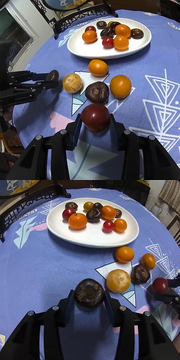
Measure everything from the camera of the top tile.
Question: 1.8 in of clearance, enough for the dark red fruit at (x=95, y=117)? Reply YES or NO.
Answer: YES.

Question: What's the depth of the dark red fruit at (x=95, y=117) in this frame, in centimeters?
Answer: The dark red fruit at (x=95, y=117) sits about 9.9 cm away.

